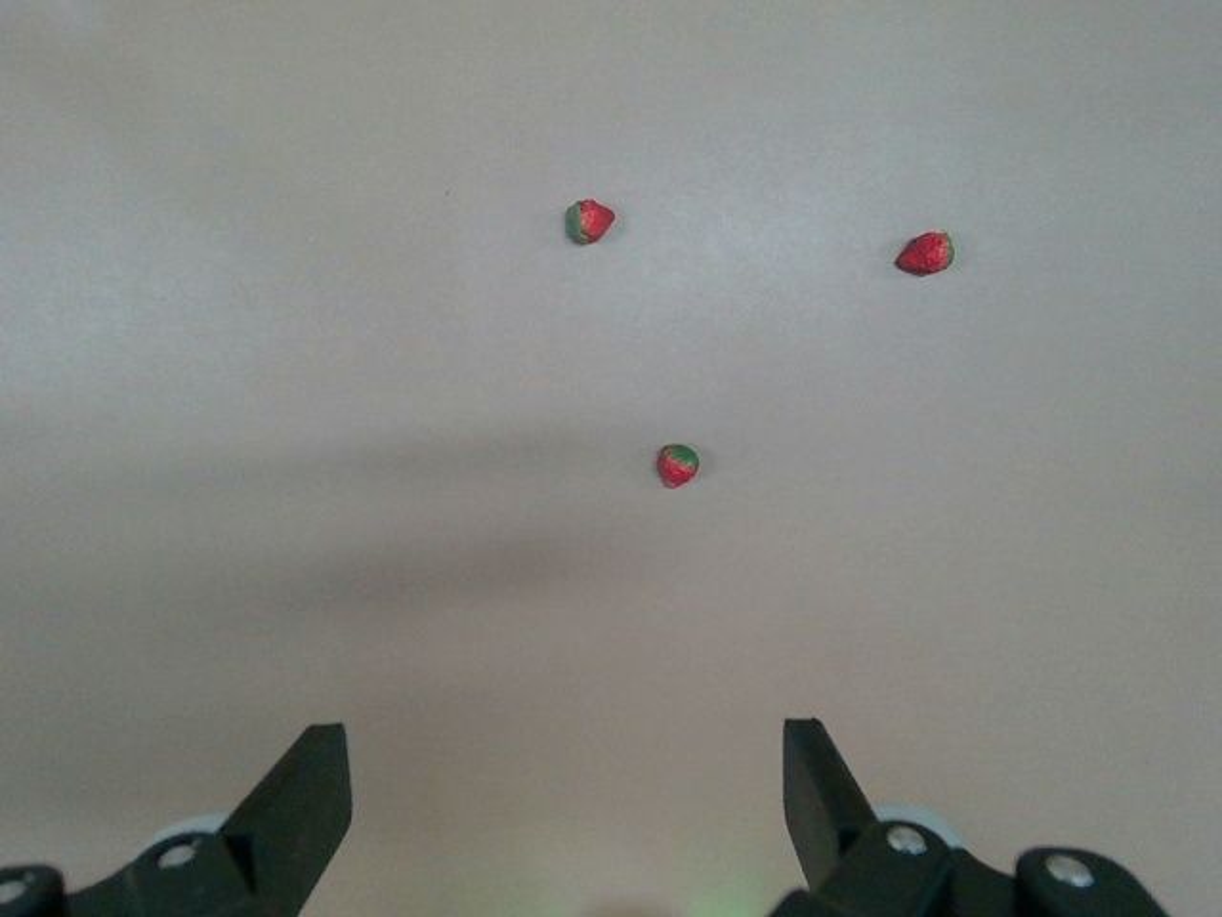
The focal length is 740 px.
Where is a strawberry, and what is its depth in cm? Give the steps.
Location: (930, 253)
Edge pixels: (902, 253), (953, 253)
Apparent span = 953 − 902 = 51 px
Real span ≈ 3.7 cm
Depth = focal length × real span ÷ apparent span = 740 × 3.7 ÷ 51 = 53.7 cm
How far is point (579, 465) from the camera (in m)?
0.62
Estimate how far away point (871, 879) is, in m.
0.10
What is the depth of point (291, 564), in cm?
63.7
